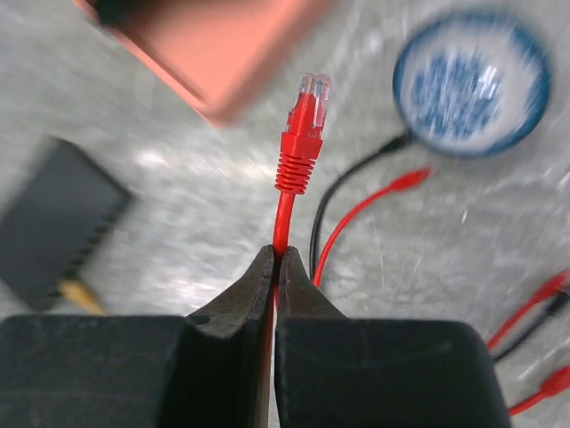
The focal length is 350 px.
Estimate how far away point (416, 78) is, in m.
0.31
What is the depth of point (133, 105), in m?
0.37
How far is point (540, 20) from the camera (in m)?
0.32
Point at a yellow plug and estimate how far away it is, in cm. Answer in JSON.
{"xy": [72, 289], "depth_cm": 36.0}
